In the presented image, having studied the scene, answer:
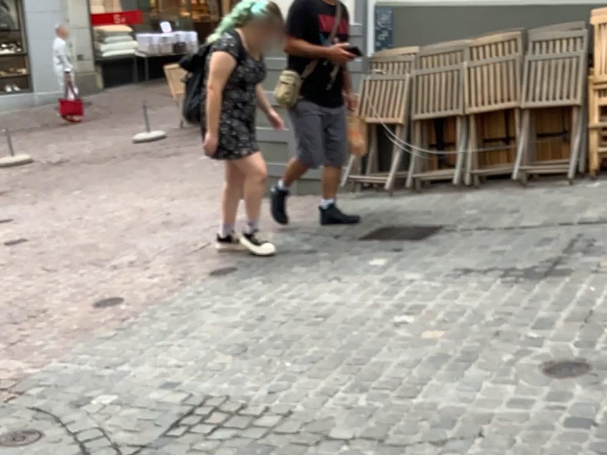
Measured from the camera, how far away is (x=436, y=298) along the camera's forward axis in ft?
15.6

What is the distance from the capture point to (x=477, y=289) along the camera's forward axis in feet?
15.7

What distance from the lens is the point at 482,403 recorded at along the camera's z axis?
3.44 m

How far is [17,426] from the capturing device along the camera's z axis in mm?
3795

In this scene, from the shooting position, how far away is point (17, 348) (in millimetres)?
4913

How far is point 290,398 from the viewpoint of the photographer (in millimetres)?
3741

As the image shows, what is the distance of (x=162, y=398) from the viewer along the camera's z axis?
154 inches
